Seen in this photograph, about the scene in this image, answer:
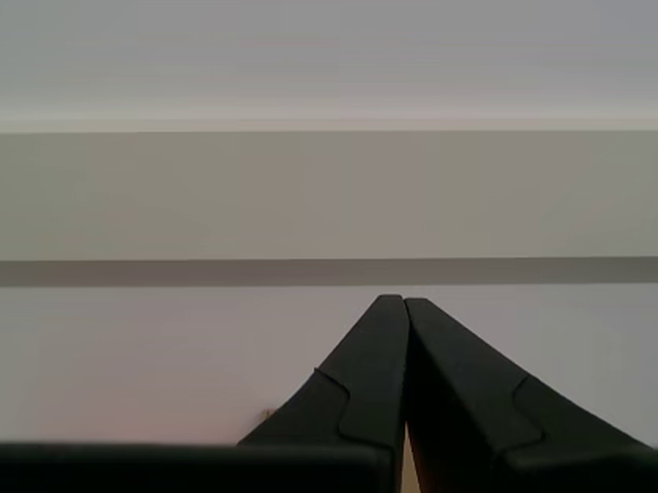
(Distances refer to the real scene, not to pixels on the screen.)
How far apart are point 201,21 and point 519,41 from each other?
0.648 feet

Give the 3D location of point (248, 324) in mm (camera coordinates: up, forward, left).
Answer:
(-51, 417, 53)

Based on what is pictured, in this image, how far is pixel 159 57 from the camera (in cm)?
35.8

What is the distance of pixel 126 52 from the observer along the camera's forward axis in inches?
13.96

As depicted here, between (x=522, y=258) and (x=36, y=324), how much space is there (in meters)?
0.323

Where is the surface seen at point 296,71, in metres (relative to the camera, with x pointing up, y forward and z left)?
(0.110, 0.383, 0.021)

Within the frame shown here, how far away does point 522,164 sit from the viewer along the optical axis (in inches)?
15.67

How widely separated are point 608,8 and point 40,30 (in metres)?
0.342

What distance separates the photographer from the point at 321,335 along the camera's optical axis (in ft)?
1.394

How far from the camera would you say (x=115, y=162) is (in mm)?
357

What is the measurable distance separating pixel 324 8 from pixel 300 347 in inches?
8.75

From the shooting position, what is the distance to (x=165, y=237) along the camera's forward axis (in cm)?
37.9

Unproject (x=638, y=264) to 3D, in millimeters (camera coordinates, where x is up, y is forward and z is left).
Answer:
(-13, 432, -218)

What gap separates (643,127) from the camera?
0.391m

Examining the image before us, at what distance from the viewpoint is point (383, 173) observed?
39.4cm

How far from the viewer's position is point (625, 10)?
377mm

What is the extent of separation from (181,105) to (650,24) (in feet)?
0.977

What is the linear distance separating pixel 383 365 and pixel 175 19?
1.080ft
